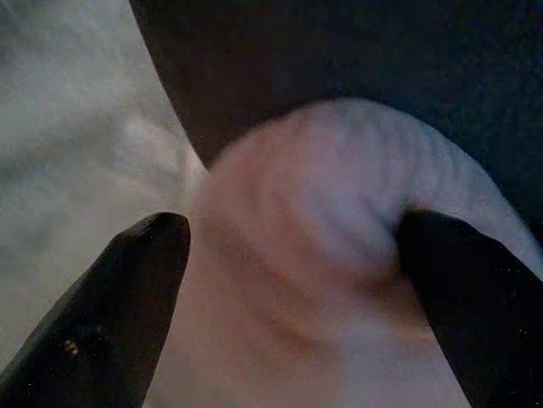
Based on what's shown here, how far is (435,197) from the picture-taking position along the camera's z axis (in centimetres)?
9.9

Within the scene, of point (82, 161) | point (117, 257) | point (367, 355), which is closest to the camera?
point (117, 257)

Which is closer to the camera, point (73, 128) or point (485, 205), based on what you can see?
point (485, 205)

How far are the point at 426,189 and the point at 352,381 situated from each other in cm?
5.6

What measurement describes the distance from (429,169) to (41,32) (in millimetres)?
511

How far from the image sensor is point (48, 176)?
388 millimetres

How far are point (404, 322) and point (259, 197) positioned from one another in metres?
0.050

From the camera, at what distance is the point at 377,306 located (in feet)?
0.295

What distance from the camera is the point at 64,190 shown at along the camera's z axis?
15.30 inches

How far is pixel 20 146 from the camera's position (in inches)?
15.29

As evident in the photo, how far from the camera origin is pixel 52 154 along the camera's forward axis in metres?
0.395

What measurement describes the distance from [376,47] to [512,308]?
2.82 inches

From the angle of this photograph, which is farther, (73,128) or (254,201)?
(73,128)

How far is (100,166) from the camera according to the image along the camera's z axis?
15.95 inches

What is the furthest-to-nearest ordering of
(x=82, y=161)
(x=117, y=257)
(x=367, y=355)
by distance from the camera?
(x=82, y=161) → (x=367, y=355) → (x=117, y=257)

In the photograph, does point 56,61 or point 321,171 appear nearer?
point 321,171

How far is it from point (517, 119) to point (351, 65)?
0.162ft

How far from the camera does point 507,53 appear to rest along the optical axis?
8.4 cm

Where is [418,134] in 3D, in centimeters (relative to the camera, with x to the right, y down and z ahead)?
(4.1, -1.9, 10.0)

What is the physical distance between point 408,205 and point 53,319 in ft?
0.280

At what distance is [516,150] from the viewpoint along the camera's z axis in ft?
0.353

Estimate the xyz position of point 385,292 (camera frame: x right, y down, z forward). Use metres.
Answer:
(0.028, 0.024, 0.090)

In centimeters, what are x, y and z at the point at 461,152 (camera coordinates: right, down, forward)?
(5.7, -1.4, 10.6)
